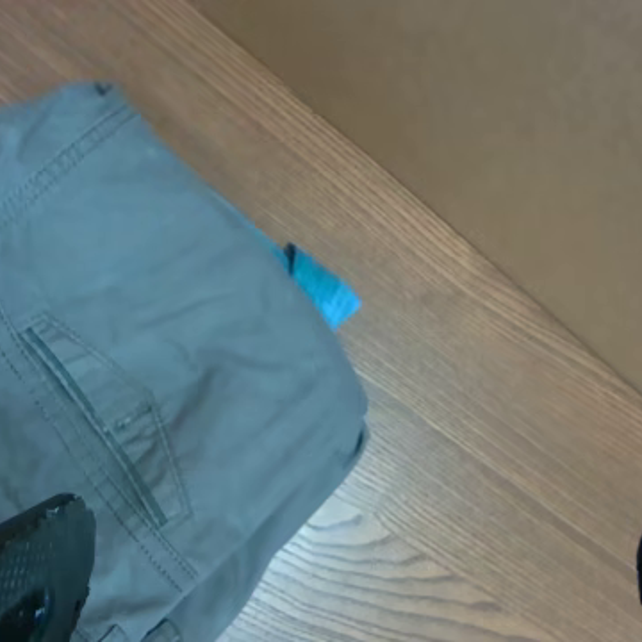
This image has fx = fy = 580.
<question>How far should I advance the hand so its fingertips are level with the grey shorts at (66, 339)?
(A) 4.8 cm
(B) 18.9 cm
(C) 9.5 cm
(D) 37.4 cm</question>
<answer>(B)</answer>
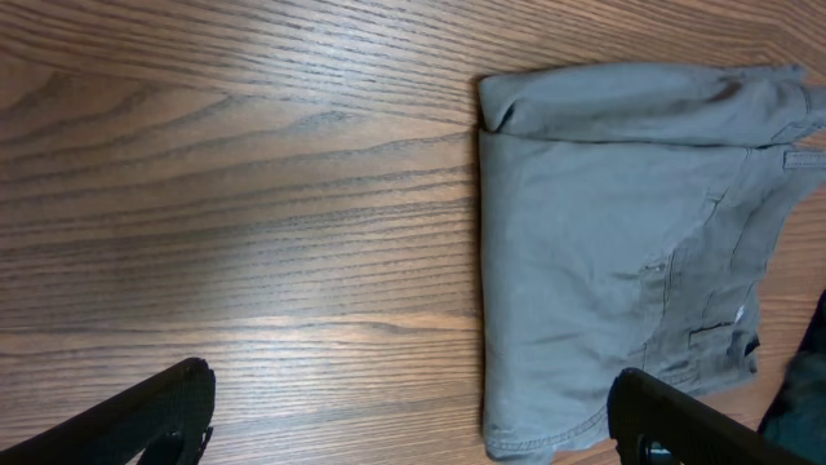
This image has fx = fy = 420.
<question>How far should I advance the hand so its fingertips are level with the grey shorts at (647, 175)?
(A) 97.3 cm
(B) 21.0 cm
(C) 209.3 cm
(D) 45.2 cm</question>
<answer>(B)</answer>
